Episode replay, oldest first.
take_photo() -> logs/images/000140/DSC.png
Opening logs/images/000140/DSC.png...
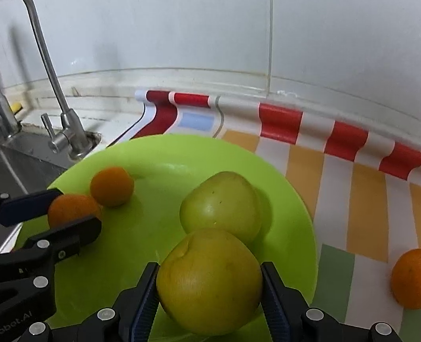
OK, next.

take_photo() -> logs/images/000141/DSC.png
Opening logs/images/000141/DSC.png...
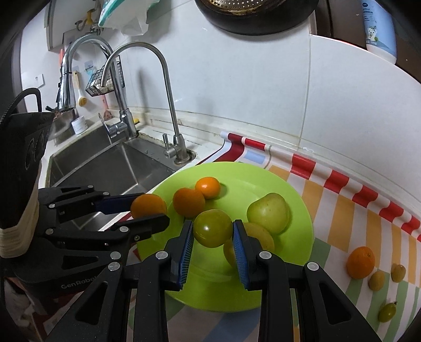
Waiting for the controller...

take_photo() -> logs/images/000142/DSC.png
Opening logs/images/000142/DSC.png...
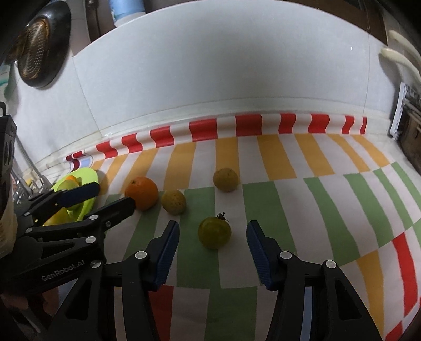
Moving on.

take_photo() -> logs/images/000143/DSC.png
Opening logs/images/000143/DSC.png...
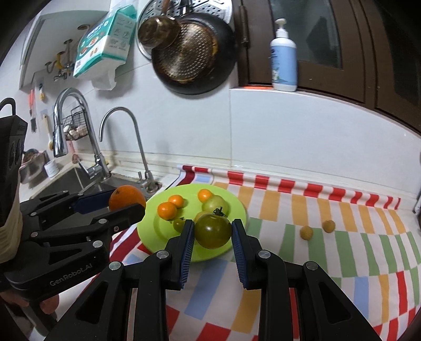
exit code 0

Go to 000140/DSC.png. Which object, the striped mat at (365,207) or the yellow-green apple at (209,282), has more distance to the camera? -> The striped mat.
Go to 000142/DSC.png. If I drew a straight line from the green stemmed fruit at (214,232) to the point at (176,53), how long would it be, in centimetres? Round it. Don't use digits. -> Twenty-five centimetres.
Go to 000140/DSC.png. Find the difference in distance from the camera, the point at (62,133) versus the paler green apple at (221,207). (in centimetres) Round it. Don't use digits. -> Thirteen centimetres.
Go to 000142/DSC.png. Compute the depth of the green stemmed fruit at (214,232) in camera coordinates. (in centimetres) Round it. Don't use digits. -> Thirteen centimetres.
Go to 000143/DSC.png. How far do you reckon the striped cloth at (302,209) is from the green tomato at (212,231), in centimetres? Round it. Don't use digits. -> Thirty centimetres.
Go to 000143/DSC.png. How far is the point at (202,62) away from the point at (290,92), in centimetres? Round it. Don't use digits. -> Twenty centimetres.
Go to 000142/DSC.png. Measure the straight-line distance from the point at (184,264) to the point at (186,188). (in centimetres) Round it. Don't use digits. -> Nine centimetres.
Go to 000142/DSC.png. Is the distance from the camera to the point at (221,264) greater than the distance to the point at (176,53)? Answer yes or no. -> No.
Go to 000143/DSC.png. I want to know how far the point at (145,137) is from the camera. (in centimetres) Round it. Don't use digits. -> Fifty centimetres.
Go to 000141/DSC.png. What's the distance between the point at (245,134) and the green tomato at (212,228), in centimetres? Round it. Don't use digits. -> Twenty-four centimetres.
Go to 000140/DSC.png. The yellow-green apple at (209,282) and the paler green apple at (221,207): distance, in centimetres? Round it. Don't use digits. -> Five centimetres.
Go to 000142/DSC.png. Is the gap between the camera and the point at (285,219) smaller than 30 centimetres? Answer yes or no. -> Yes.
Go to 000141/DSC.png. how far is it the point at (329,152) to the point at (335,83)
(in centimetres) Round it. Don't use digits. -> Twelve centimetres.
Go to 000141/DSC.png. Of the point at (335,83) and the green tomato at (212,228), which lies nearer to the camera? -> The green tomato at (212,228).
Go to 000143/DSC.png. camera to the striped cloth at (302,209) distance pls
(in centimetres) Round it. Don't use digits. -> Thirty-three centimetres.
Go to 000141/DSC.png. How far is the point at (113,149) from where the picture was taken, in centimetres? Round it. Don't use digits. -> Forty-eight centimetres.
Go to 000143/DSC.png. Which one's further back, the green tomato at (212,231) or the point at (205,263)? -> The point at (205,263).
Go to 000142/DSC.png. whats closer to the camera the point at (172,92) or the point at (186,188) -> The point at (186,188).
